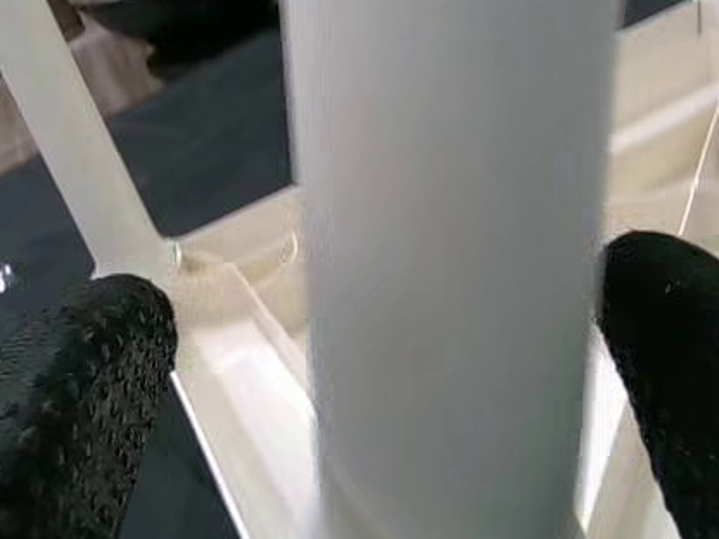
does the surface at (529, 429) exceed 0.07 metres in distance from the camera
yes

Give the depth of the surface at (610, 336) relative to the camera. Roughly is fine.
0.09 metres

Find the distance between the surface at (567, 463) and the camera. Roughly is fine.
0.09 metres

The surface at (529, 429) from the surface at (400, 507), distance? Roughly is fine.
0.02 metres

So how far is the surface at (375, 213) from the surface at (699, 434)? Roughly is fine.
0.04 metres

